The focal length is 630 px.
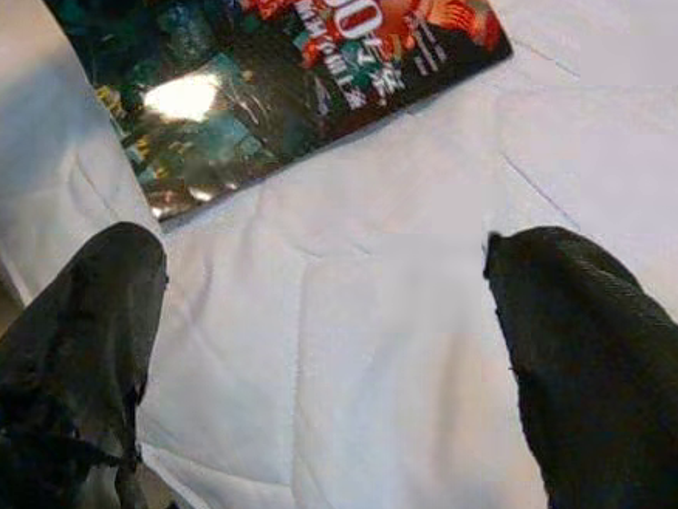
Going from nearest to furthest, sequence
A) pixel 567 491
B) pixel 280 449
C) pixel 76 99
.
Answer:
pixel 567 491 < pixel 280 449 < pixel 76 99

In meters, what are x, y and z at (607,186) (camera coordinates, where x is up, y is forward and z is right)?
(0.029, 0.270, 0.113)

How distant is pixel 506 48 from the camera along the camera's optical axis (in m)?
0.309

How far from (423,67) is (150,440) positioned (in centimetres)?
21.7

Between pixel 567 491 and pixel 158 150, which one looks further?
pixel 158 150

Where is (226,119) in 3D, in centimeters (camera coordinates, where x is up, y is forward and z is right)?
(6.5, 29.1, -5.4)

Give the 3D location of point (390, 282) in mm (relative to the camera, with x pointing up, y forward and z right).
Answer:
(-11, 258, 21)

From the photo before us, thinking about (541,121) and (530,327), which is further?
(541,121)

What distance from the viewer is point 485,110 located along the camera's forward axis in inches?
11.62

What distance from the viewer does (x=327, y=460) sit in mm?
242

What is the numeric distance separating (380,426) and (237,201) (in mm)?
116

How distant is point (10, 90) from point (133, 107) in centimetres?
11.1

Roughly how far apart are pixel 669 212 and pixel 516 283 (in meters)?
0.196

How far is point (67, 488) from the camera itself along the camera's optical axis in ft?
0.208

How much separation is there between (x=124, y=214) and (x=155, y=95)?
6.1 centimetres

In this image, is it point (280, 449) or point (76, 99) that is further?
point (76, 99)

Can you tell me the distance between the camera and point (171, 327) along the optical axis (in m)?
0.273

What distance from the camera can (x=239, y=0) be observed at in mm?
297

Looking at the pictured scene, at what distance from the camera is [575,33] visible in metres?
0.317

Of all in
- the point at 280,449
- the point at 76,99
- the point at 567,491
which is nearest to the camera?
the point at 567,491

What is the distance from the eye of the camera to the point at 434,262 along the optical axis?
26.0cm

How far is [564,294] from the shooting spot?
0.274 feet

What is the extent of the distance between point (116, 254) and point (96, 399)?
0.026 m
